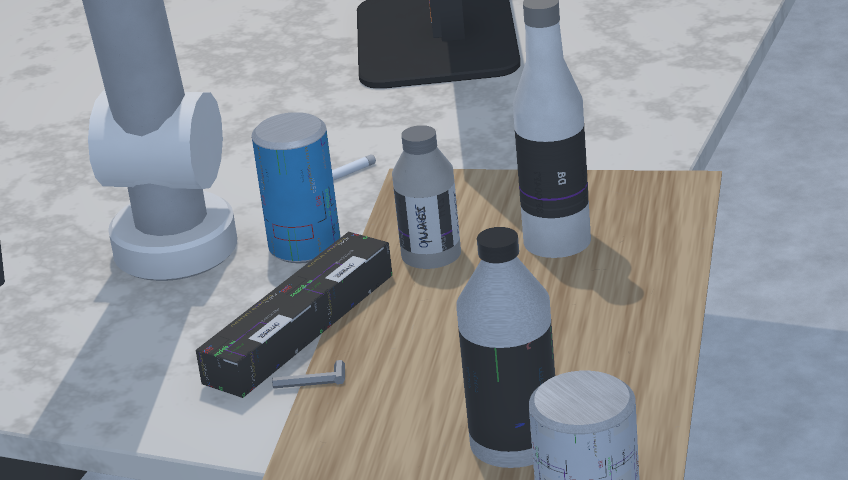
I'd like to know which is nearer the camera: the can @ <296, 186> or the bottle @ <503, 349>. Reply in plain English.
That's the bottle.
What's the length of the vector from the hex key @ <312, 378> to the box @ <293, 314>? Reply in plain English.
They're about 0.06 m apart.
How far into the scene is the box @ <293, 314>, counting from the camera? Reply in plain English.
Maybe 1.70 m.
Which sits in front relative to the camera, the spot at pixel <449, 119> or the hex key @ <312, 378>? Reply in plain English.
The hex key @ <312, 378> is the nearer one.
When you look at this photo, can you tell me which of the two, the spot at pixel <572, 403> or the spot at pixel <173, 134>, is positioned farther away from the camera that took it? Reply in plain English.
That's the spot at pixel <173, 134>.
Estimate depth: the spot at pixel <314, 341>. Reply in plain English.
Close to 1.73 m.
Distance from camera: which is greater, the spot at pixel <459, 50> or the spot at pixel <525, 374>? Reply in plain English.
I'd go with the spot at pixel <459, 50>.
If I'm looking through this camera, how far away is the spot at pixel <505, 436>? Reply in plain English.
Around 1.54 m.
